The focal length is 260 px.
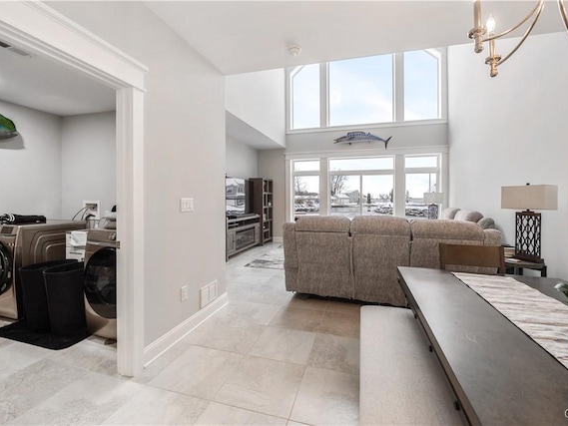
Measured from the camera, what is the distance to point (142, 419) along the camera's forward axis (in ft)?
4.47

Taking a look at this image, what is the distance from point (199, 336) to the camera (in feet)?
7.17

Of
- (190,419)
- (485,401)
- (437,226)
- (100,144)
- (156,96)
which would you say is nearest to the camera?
(485,401)

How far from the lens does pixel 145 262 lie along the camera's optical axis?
1778 millimetres

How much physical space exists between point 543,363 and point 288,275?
7.57ft

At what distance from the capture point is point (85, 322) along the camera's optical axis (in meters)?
2.29

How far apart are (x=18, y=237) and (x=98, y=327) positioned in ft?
3.85

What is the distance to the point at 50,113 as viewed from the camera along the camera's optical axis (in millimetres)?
3187

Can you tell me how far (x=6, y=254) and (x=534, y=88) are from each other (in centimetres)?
551

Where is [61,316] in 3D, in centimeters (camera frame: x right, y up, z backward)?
(-184, -86, -216)

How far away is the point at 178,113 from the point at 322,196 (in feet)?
17.8

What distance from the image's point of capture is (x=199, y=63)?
2318 mm

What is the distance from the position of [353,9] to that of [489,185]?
3.56 metres

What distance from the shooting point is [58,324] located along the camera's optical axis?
217cm

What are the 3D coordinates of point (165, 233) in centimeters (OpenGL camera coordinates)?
(-89, -16, -196)

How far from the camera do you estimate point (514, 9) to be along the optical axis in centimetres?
177

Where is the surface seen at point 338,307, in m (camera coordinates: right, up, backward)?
(0.59, -1.01, -2.76)

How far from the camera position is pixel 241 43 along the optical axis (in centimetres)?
217

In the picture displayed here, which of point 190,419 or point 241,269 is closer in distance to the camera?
point 190,419

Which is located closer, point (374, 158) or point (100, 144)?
point (100, 144)

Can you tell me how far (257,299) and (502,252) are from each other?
2.28m

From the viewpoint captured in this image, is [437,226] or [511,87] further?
[511,87]

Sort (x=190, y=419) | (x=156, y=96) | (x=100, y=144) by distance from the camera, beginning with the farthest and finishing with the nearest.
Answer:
1. (x=100, y=144)
2. (x=156, y=96)
3. (x=190, y=419)
